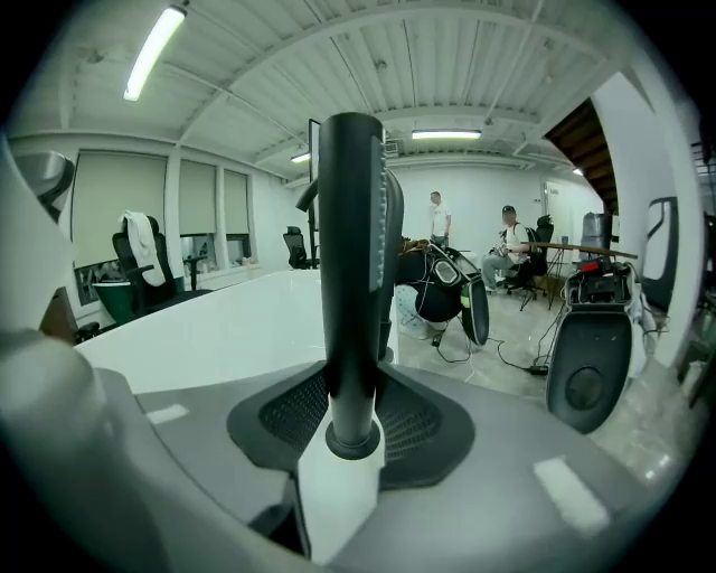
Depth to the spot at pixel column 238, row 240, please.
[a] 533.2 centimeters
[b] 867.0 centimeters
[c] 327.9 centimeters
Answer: c
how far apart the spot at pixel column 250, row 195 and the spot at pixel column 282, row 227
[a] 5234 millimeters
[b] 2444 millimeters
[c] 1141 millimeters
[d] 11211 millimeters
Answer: c
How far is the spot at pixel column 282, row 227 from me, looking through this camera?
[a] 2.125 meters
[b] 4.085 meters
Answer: b
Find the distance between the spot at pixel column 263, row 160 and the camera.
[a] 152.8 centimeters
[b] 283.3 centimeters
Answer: b
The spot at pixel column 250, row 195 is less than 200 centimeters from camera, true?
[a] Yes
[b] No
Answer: b
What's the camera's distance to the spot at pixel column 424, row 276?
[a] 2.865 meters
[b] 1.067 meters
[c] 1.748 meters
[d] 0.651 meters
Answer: b
